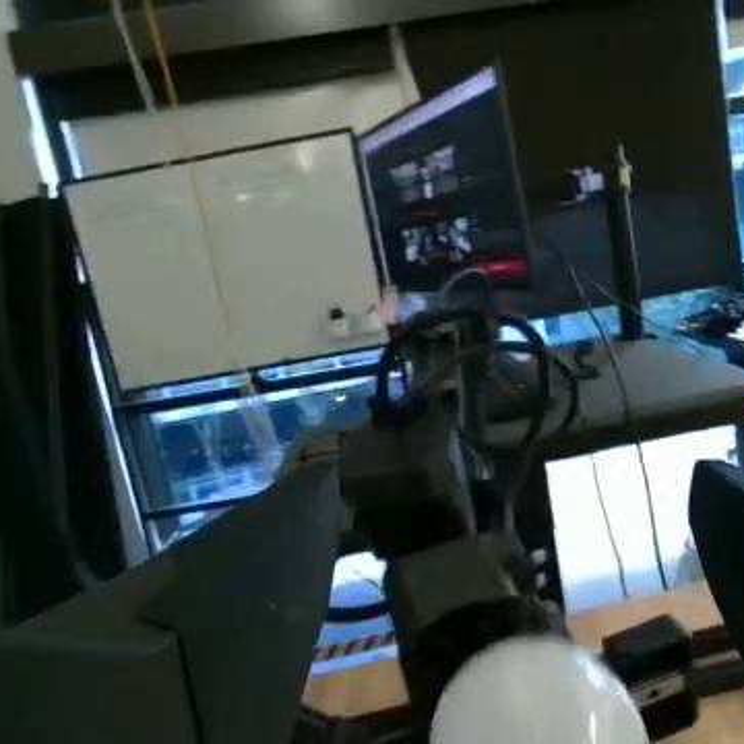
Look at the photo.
Find the gripper-frame vertical offset from the pointing axis to the bulb. I need it in millimeters. 81mm down in the wrist view.
how far in front of the tool tip is the bulb, along the approach
I need it in millimeters. About 36mm, forward only.
how much left or right till im lined up with the bulb
I need it in millimeters. Close to 9mm to the right.
